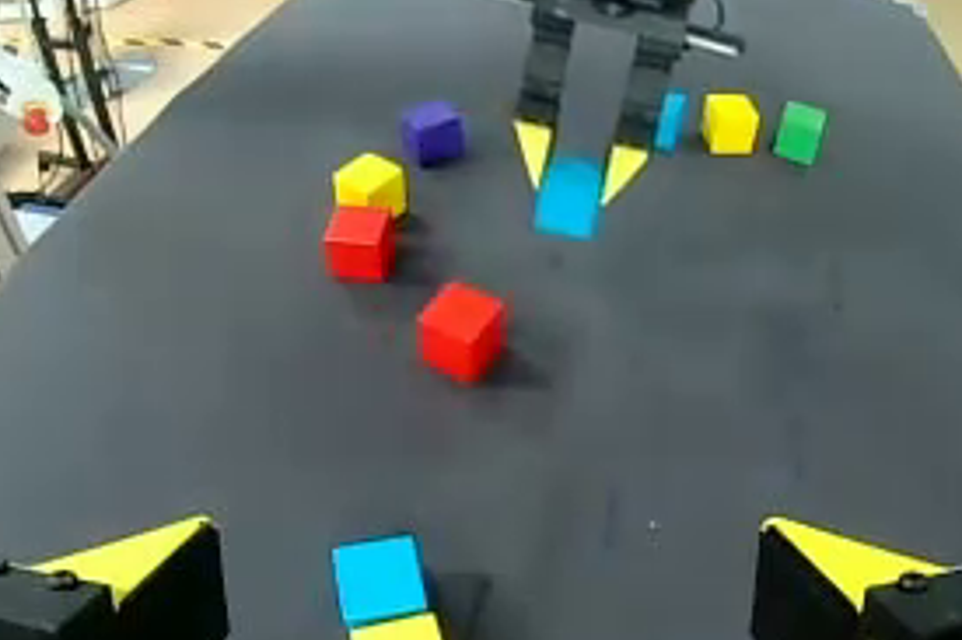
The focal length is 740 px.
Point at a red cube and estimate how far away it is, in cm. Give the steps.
Location: (467, 323)
Opposite edges: (441, 372), (482, 290)
Size in the image = sqrt((482 - 441)**2 + (372 - 290)**2) = 92 px
Actual size ~ 4.3 cm
Depth = focal length * actual size / size in the image = 740 * 4.3 / 92 = 34.6 cm
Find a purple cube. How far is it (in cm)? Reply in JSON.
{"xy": [435, 138], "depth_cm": 46.6}
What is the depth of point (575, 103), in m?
0.540
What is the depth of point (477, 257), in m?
0.414
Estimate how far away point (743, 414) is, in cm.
33.7
